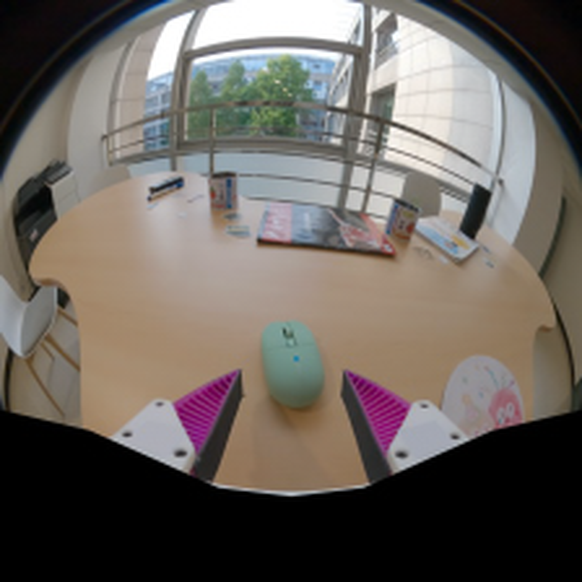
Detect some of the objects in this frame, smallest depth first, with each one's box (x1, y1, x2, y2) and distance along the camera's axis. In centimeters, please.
green computer mouse: [262, 320, 325, 408]; 19.8 cm
red magazine: [257, 203, 395, 257]; 47.1 cm
white book: [416, 216, 478, 262]; 53.5 cm
white chair: [400, 171, 442, 216]; 121.0 cm

